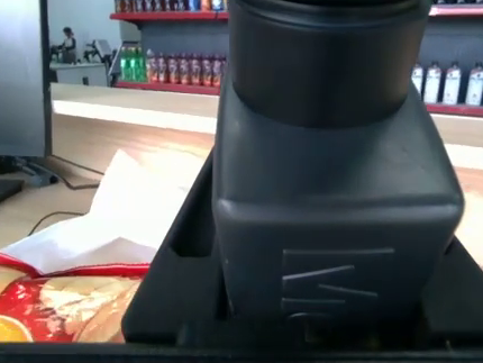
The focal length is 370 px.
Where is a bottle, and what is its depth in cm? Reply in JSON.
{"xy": [477, 75], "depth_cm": 154.5}
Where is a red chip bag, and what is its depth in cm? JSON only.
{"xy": [2, 302], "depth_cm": 19.2}
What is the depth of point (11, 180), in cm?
55.1
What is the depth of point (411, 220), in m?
0.06
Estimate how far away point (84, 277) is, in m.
0.21
